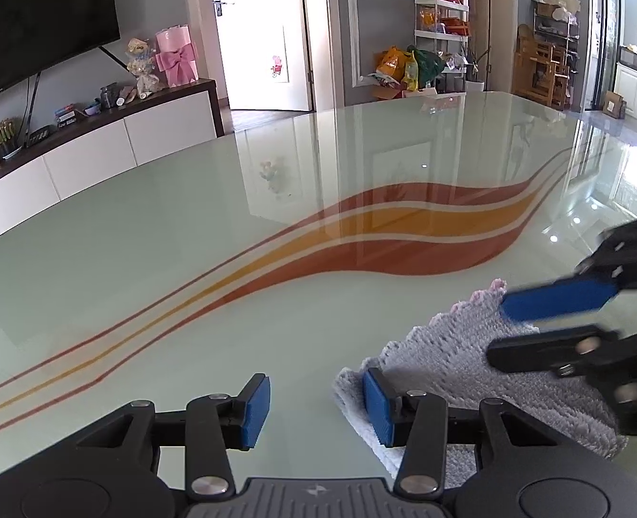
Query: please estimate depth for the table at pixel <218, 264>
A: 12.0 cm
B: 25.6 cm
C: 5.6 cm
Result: B
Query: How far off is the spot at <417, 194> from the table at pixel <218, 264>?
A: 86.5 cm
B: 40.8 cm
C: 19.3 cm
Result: C
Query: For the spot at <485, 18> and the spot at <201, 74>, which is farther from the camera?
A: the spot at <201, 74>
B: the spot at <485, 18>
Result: B
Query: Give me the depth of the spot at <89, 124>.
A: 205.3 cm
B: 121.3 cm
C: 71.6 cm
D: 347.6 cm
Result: B
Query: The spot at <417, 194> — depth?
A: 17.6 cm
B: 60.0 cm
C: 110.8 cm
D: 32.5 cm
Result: D
